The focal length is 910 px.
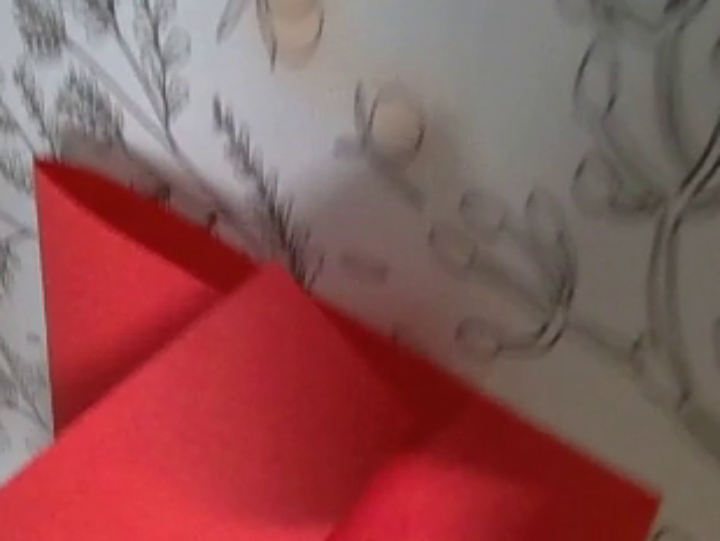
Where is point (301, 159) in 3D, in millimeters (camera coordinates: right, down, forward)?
(-7, -12, 101)

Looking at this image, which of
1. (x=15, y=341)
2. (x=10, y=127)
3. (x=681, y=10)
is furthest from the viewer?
(x=15, y=341)

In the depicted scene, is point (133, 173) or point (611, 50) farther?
point (133, 173)

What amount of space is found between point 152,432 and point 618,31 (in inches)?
3.03

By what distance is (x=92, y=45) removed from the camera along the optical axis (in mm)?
123

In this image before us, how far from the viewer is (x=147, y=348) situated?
0.419 feet

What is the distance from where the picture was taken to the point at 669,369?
0.078 meters

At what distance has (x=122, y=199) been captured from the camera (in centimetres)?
12.6

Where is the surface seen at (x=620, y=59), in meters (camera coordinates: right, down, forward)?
(0.020, -0.016, 0.075)

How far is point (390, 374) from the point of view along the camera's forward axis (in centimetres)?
10.1

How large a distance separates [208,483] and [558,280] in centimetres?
5.8

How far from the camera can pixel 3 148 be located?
0.149 m

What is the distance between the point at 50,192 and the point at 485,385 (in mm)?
78

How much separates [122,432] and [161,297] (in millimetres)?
19

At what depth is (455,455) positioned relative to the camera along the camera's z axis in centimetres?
9.7

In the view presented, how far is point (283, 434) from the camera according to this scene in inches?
4.37

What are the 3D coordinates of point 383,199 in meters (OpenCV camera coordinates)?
(0.002, -0.007, 0.095)

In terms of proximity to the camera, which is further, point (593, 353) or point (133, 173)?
point (133, 173)

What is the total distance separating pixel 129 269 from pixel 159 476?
29 mm

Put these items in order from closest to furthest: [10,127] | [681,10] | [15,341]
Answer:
[681,10] < [10,127] < [15,341]

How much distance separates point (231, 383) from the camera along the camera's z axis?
11.2cm

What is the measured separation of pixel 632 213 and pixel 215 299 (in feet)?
0.181

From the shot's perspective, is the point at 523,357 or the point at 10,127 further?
the point at 10,127
